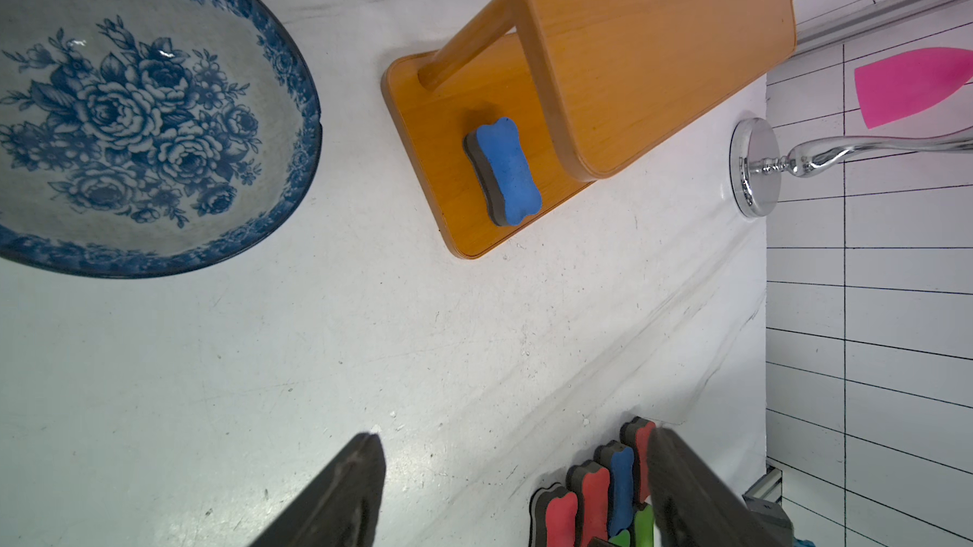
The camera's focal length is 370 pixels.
1. whats the distance gripper tips -> the red eraser at pixel (636, 431)
I need it in inches.
13.1 inches.
2. I need to line up with the blue-patterned bowl at pixel (145, 106). How far sideways (inches)?
Left: 6.4 inches.
3. In the gripper's own coordinates, how far up or down is the blue-patterned bowl at pixel (145, 106) from its approach axis (inches)?
Up: 2.5 inches.
